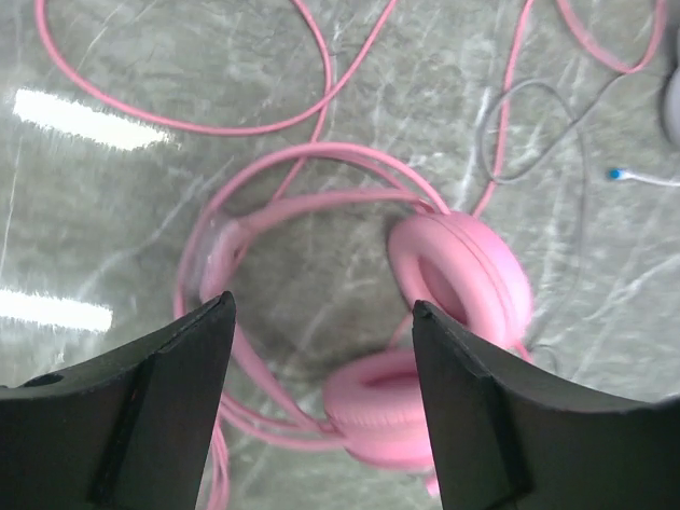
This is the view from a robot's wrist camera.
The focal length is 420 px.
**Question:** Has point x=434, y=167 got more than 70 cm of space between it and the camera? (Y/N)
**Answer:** N

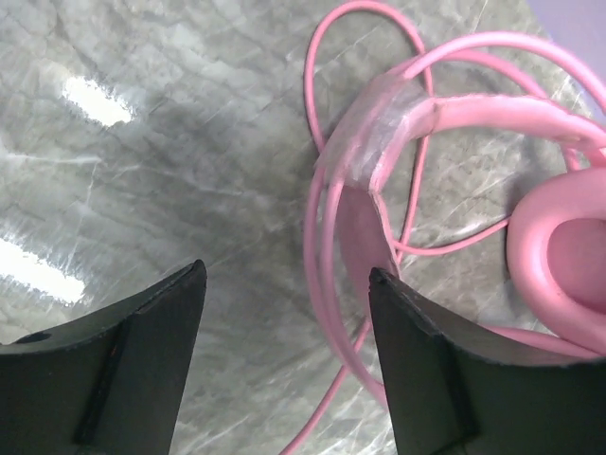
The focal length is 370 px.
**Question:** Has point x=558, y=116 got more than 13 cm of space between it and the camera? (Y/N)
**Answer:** Y

